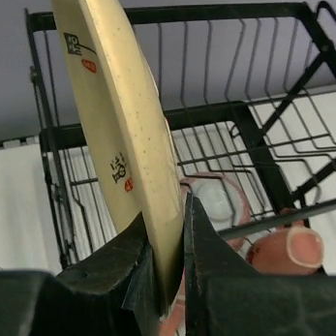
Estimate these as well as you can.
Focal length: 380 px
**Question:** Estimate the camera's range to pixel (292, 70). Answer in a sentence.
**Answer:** Along the camera's viewing axis, pixel (292, 70) is 62.9 cm out.

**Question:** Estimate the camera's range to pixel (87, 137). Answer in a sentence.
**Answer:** Along the camera's viewing axis, pixel (87, 137) is 22.0 cm out.

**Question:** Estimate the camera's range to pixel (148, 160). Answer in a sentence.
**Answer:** Along the camera's viewing axis, pixel (148, 160) is 9.7 cm out.

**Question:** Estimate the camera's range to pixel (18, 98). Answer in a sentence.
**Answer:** Along the camera's viewing axis, pixel (18, 98) is 48.7 cm out.

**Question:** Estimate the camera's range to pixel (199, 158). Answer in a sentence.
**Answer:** Along the camera's viewing axis, pixel (199, 158) is 53.9 cm out.

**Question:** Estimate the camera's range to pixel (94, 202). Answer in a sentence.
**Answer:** Along the camera's viewing axis, pixel (94, 202) is 48.4 cm out.

